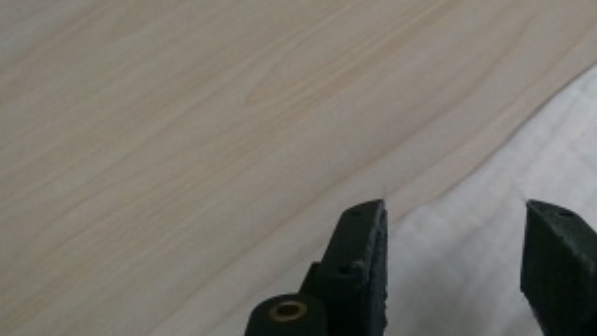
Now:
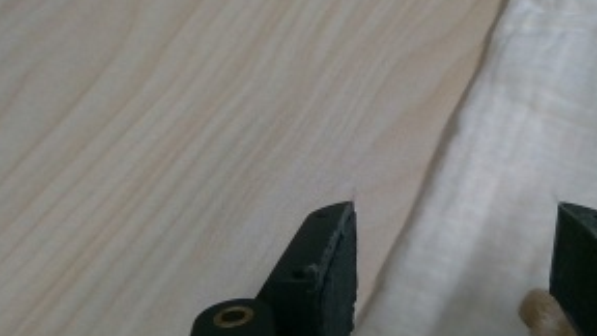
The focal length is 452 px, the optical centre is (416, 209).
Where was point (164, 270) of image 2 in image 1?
out of view
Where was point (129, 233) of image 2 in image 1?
out of view
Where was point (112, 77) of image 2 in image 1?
[594, 37]
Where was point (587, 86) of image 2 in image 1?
out of view
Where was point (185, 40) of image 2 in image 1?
out of view
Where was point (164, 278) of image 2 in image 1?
out of view
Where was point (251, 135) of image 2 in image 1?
out of view
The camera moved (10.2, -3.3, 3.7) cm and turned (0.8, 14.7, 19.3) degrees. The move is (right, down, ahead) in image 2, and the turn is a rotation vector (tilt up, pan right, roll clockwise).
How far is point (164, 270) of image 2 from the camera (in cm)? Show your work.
Same point in image 1: out of view, so can't triangulate
Estimated depth ≈ 12.6 cm
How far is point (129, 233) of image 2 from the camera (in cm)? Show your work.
Same point in image 1: out of view, so can't triangulate
Estimated depth ≈ 13.0 cm
